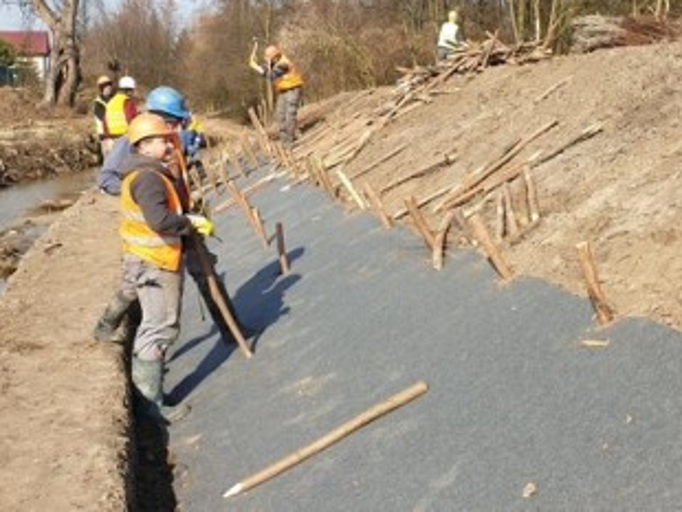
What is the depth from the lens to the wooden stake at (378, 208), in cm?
813.3
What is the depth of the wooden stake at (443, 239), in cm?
661.7
